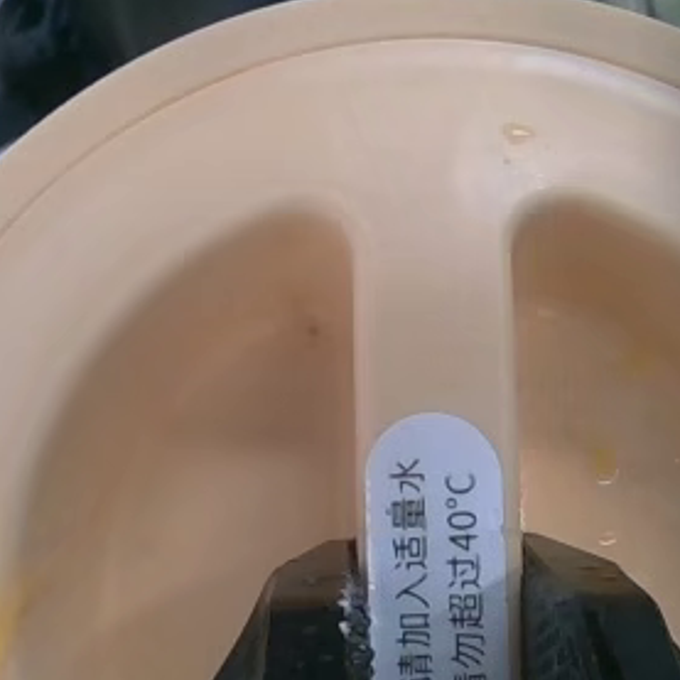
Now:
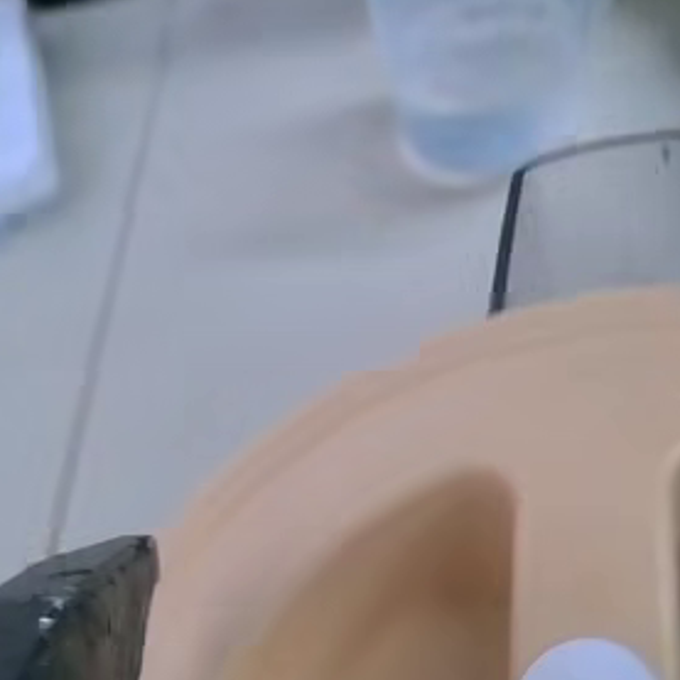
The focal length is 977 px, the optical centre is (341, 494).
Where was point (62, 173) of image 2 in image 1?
hidden
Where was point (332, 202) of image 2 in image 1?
hidden
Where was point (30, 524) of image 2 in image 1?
hidden
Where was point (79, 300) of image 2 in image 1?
hidden
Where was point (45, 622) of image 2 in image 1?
on the gripper
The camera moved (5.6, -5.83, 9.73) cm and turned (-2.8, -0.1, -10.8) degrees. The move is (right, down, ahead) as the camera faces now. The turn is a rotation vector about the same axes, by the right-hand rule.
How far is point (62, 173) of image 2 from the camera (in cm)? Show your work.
In image 1: hidden, so can't triangulate
Estimated depth ≈ 47.6 cm
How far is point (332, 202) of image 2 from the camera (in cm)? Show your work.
In image 1: hidden, so can't triangulate
Estimated depth ≈ 42.1 cm
